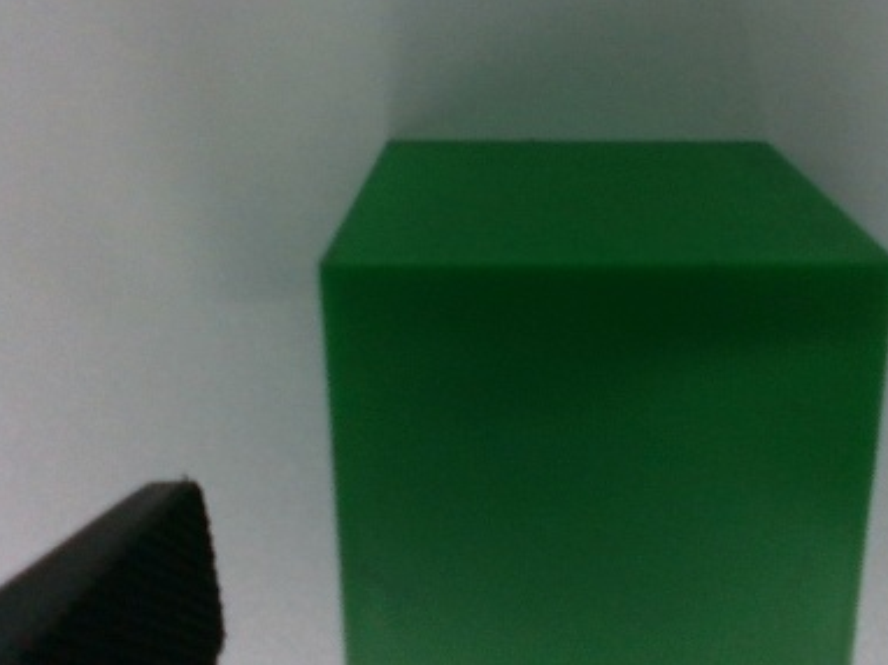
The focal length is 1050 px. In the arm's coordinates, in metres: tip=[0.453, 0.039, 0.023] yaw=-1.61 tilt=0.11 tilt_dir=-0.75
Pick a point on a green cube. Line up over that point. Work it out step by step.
Green cube: at (610, 468)
Where the gripper would land: (592, 557)
Offset right in the image: about 0.002 m
Offset up in the image: about 0.012 m
Image right, in the arm's axes = (cos(yaw), sin(yaw)) = (cos(-1.61), sin(-1.61)) = (-0.039, -0.999)
Image up, in the arm's axes = (-sin(yaw), cos(yaw)) = (0.999, -0.039)
Move = offset right * image right + offset up * image up = 0.002 * (-0.039, -0.999) + 0.012 * (0.999, -0.039) = (0.012, -0.002) m
Target = tip + move = (0.453, 0.039) + (0.012, -0.002) = (0.465, 0.037) m
Distance to move = sqrt(0.012^2 + (-0.002)^2) = 0.012 m
Already lined up (within 0.02 m)? 0.012 < 0.02, so yes
